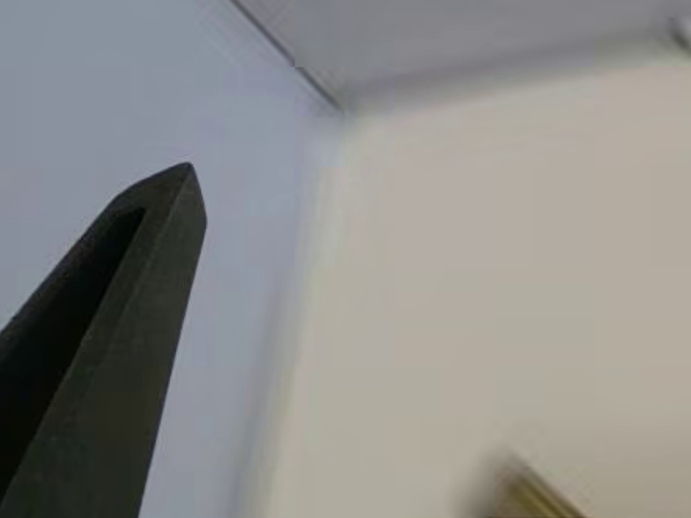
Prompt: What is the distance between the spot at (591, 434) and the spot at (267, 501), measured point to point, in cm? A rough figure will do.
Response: 19 centimeters

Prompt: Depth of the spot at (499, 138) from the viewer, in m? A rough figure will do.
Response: 0.59 meters

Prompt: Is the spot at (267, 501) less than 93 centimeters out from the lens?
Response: Yes

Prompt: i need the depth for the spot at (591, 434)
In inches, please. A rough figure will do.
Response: 18 inches

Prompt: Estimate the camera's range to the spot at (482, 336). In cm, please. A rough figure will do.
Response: 53 centimeters

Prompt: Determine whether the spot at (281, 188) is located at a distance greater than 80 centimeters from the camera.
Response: No

